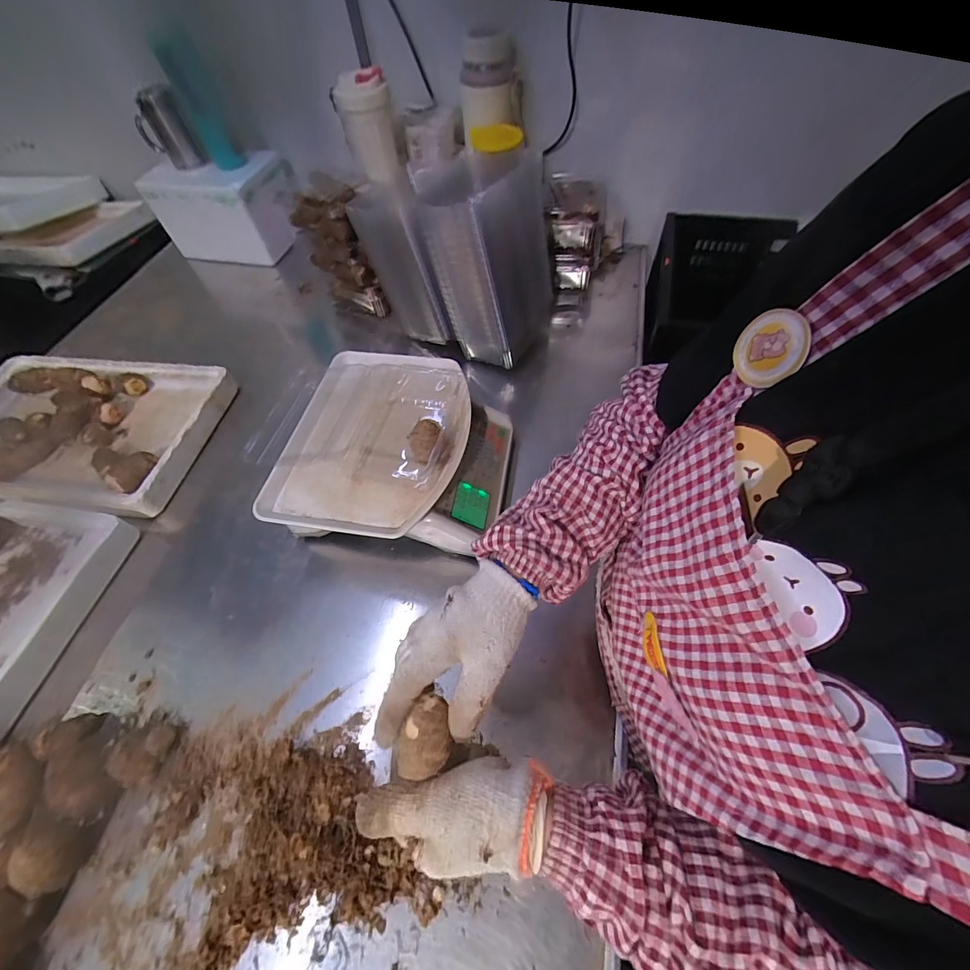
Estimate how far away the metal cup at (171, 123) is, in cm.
100.6
